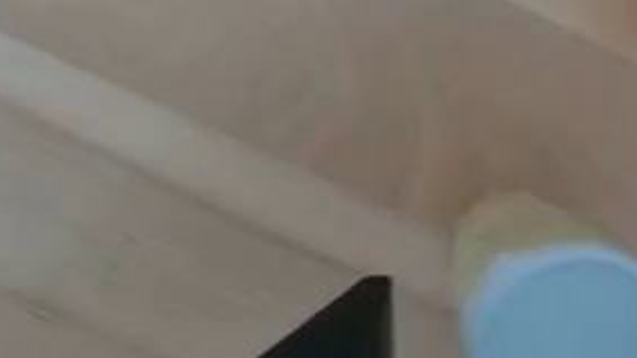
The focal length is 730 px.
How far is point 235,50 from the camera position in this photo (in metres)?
0.150

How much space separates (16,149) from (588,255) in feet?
0.388

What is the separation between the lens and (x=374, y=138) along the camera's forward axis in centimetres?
14.8

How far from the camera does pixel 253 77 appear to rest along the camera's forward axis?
15.0 centimetres

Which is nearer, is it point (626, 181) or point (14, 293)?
point (626, 181)

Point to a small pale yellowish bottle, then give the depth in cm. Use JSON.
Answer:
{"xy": [570, 347], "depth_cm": 8.4}

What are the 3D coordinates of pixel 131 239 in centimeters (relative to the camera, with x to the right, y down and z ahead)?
(-3.7, 1.2, 15.8)

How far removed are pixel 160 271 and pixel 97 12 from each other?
0.172 ft

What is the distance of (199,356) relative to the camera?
0.522 feet

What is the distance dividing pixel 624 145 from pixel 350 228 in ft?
0.192

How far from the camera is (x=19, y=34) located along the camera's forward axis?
15.6cm

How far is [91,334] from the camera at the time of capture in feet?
0.530

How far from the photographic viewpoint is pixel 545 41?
0.141 m

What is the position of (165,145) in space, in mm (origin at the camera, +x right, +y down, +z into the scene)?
(-29, -7, 154)

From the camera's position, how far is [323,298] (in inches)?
6.07

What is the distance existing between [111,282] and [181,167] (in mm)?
28
